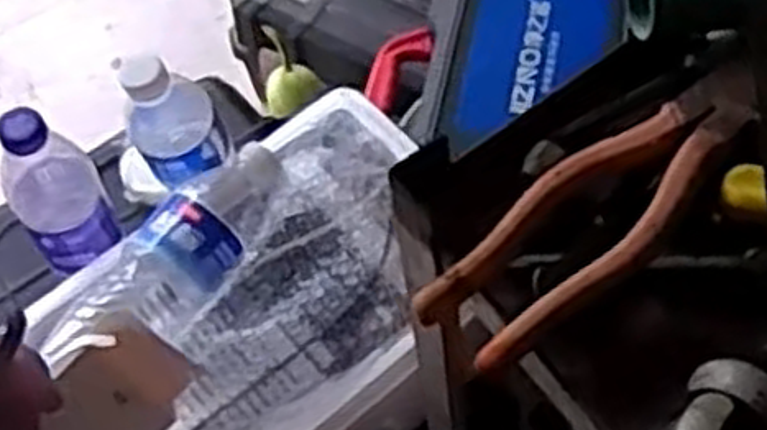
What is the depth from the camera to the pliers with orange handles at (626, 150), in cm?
42.1
